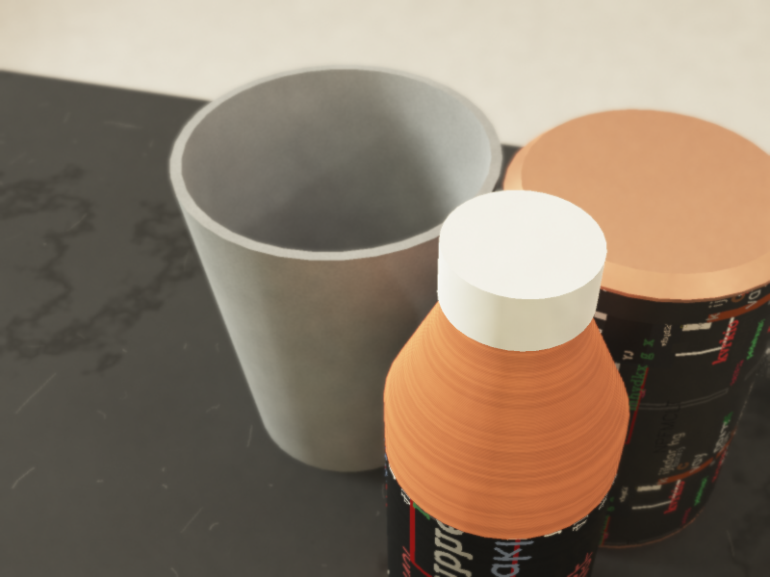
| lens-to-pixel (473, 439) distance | 0.18 meters |
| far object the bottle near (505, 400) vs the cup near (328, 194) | the cup |
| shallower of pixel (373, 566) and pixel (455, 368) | pixel (455, 368) |
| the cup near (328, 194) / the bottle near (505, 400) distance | 0.15 meters |
